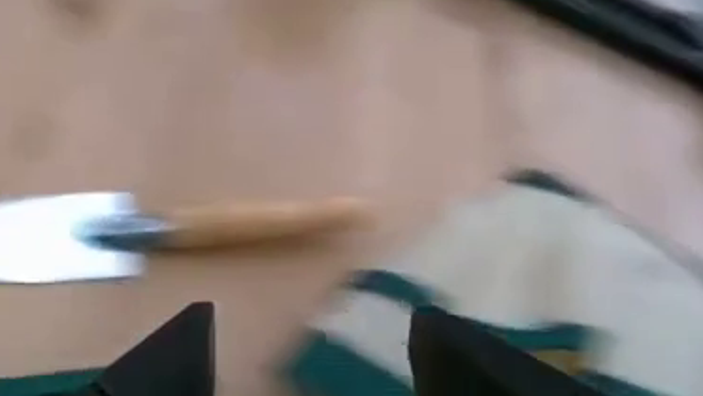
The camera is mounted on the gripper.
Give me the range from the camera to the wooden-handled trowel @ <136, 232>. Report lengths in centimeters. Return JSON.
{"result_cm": 23.6}
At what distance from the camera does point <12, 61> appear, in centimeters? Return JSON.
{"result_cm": 25.2}
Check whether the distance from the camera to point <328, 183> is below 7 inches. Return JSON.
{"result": false}
